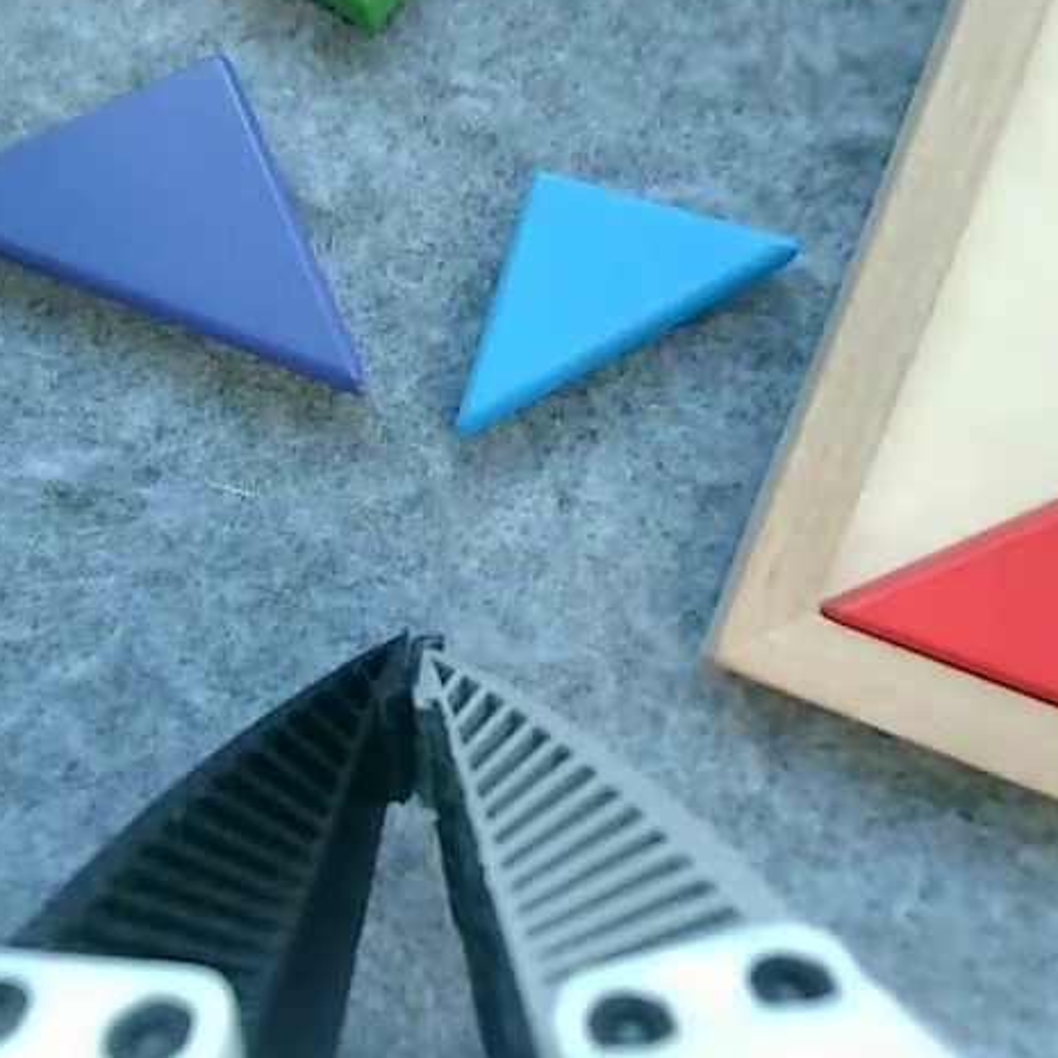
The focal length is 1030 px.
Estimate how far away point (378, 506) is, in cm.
13.5
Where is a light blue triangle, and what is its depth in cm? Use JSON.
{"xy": [585, 290], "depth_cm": 12.5}
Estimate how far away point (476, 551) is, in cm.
13.3
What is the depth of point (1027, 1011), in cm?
12.5
